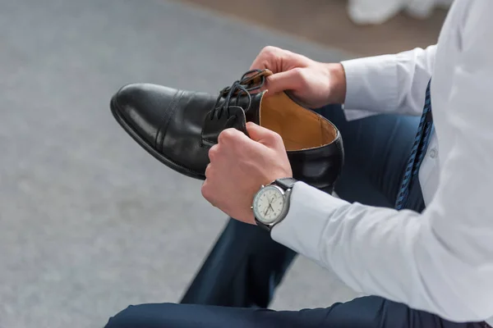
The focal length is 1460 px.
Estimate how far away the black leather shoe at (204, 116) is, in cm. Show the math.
Opposite edges: (111, 112), (341, 135)
Actual size across the view ≈ 31.9 cm
Apparent size = √((341 − 111)² + (135 − 112)²) = 231 px
Distance from the camera = focal length × actual size ÷ apparent size = 1460 × 31.9 ÷ 231 = 201.6 cm
